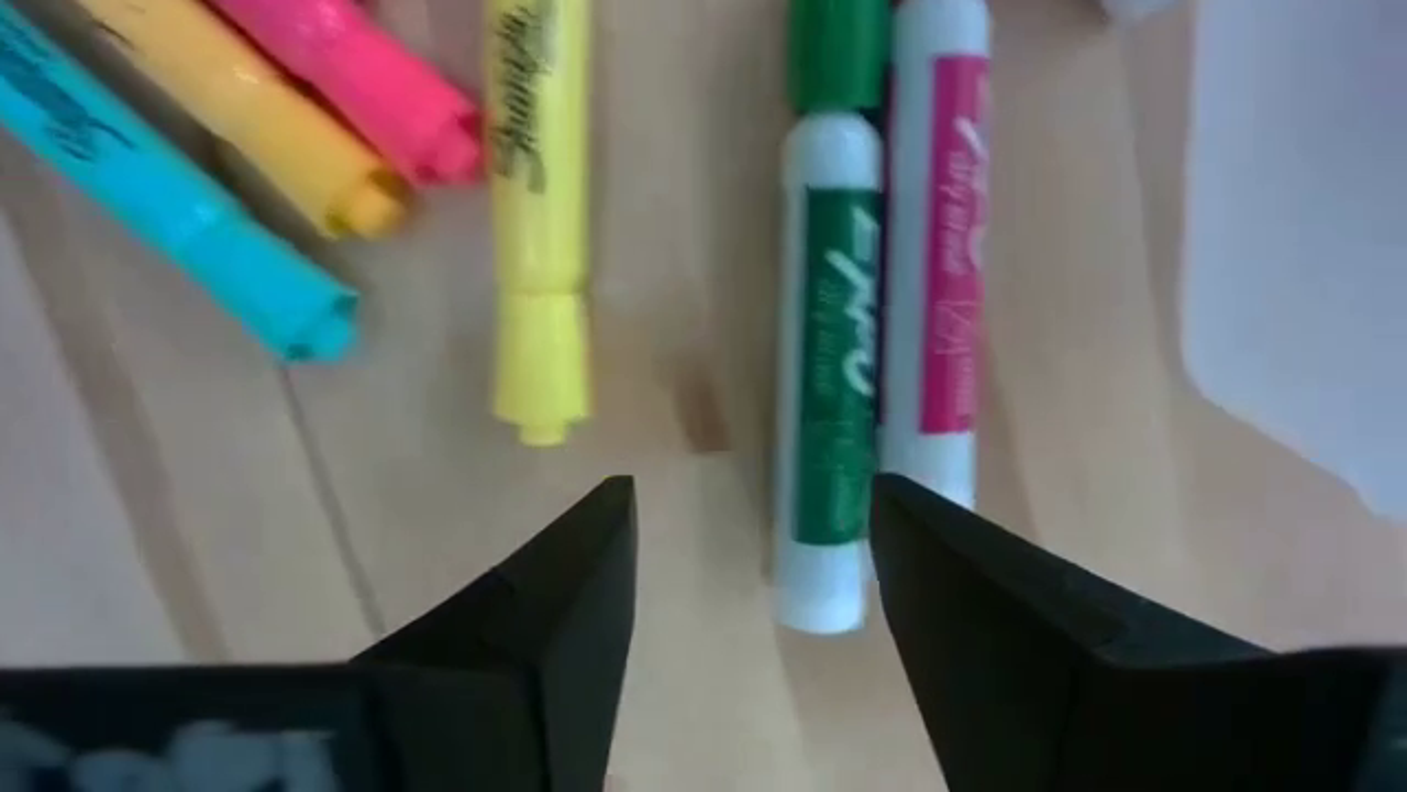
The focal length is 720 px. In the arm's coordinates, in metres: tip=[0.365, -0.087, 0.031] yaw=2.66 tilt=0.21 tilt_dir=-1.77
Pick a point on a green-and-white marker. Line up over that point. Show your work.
Green-and-white marker: pixel (829, 333)
Where the gripper would land: (760, 455)
Error right in the picture ~ 0.011 m
Error up in the picture ~ 0.026 m
Picture right, in the arm's axes = (cos(yaw), sin(yaw)) = (cos(2.66), sin(2.66)) = (-0.886, 0.463)
Picture up, in the arm's axes = (-sin(yaw), cos(yaw)) = (-0.463, -0.886)
Move = error right * picture right + error up * picture up = 0.011 * (-0.886, 0.463) + 0.026 * (-0.463, -0.886) = (-0.022, -0.018) m
New position = tip + move = (0.365, -0.087) + (-0.022, -0.018) = (0.343, -0.105) m
Distance to move = sqrt((-0.022)**2 + (-0.018)**2) = 0.028 m
Lined up to begin with (within 0.02 m)? 0.028 >= 0.02, so no
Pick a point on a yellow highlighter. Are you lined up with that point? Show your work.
Yellow highlighter: pixel (541, 199)
Where the gripper would land: (760, 455)
Error right in the picture ~ -0.039 m
Error up in the picture ~ 0.049 m
Picture right, in the arm's axes = (cos(yaw), sin(yaw)) = (cos(2.66), sin(2.66)) = (-0.886, 0.463)
Picture up, in the arm's axes = (-sin(yaw), cos(yaw)) = (-0.463, -0.886)
Move = error right * picture right + error up * picture up = -0.039 * (-0.886, 0.463) + 0.049 * (-0.463, -0.886) = (0.012, -0.061) m
New position = tip + move = (0.365, -0.087) + (0.012, -0.061) = (0.377, -0.148) m
Distance to move = sqrt(0.012**2 + (-0.061)**2) = 0.062 m
Lined up (within 0.02 m)? 0.062 >= 0.02, so no
